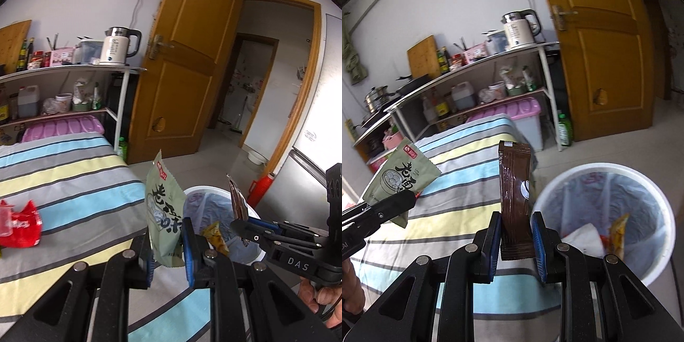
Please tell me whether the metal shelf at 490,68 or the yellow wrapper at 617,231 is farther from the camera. metal shelf
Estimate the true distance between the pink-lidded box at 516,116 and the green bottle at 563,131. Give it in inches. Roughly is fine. 13
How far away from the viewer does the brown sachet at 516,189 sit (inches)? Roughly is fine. 5
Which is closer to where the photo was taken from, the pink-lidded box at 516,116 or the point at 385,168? point at 385,168
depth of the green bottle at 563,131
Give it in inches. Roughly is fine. 41
